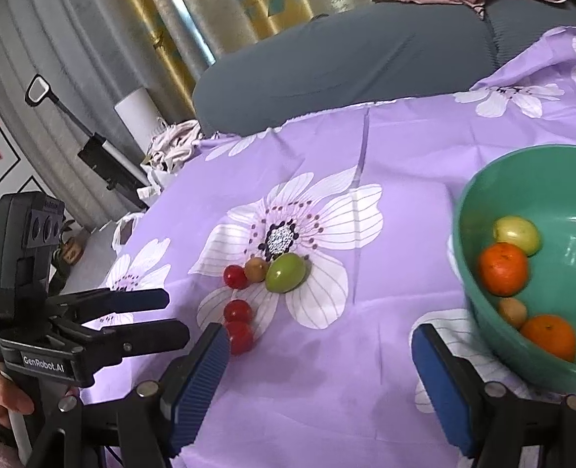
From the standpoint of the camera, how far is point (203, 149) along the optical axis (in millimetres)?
802

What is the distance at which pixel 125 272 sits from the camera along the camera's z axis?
492 mm

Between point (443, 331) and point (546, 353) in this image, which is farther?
point (443, 331)

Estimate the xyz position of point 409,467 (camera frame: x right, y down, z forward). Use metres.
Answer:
(0.065, 0.132, 0.124)

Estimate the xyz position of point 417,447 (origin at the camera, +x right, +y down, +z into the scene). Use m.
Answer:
(0.072, 0.125, 0.133)

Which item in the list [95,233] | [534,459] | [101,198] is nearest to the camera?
[534,459]

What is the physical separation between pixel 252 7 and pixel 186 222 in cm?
88.6

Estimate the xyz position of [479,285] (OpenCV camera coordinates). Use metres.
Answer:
(0.142, 0.037, 0.191)

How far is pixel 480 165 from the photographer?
291mm

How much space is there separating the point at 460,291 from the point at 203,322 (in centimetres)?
24.9

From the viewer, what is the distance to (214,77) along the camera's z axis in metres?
0.742

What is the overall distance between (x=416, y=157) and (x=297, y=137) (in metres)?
0.262

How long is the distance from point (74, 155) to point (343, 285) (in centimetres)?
214.5

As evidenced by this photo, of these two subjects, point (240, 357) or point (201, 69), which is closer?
point (240, 357)

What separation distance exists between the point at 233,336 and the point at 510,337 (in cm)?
22.3

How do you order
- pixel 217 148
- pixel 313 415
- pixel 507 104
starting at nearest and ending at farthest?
1. pixel 313 415
2. pixel 507 104
3. pixel 217 148

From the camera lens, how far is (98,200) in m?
1.924

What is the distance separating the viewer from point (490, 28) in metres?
0.400

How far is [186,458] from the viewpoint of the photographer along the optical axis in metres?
0.178

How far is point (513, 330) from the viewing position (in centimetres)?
10.9

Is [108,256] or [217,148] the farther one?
[108,256]

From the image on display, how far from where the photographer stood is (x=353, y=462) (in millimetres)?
142

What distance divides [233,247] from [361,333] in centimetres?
20.7
